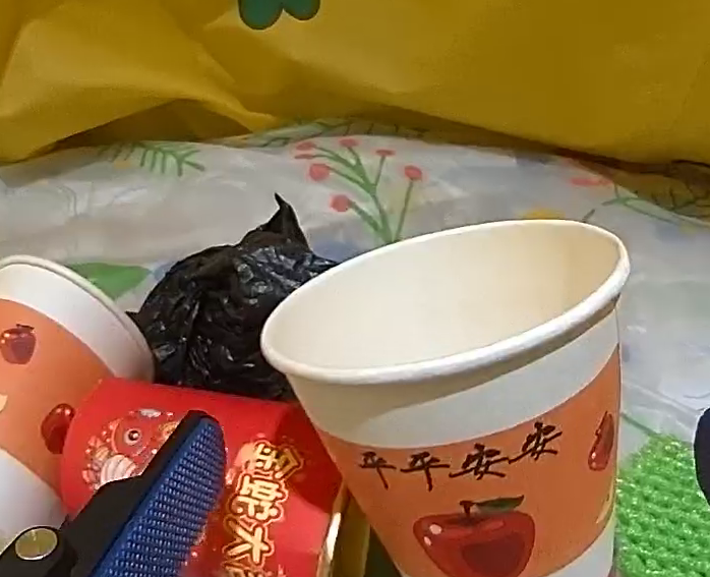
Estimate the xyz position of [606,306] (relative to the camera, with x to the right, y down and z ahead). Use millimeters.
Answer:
(40, 3, 93)

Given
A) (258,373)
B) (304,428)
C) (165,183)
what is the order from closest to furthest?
(304,428) < (258,373) < (165,183)

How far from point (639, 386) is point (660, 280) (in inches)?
2.96

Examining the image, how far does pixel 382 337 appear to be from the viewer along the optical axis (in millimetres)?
140

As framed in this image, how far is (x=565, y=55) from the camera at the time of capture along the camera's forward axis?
11.93 inches

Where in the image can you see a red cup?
[225,518]

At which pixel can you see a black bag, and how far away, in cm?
(235, 304), 18.8 cm

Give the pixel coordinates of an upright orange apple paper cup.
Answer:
(469, 416)

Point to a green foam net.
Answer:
(693, 569)

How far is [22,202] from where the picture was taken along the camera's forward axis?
302 mm

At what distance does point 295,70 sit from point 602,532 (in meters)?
0.317

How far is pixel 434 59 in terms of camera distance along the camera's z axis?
0.331 m

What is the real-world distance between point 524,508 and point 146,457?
97mm

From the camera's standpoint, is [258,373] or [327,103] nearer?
[258,373]

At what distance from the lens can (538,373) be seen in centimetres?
9.1

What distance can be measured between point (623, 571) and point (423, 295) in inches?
4.68

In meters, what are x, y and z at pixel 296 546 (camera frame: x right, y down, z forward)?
(-0.015, 0.058, 0.131)

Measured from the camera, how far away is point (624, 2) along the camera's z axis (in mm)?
266

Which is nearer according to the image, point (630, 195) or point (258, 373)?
point (258, 373)

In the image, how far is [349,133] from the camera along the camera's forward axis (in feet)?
1.216

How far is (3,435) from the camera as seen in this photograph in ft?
0.491
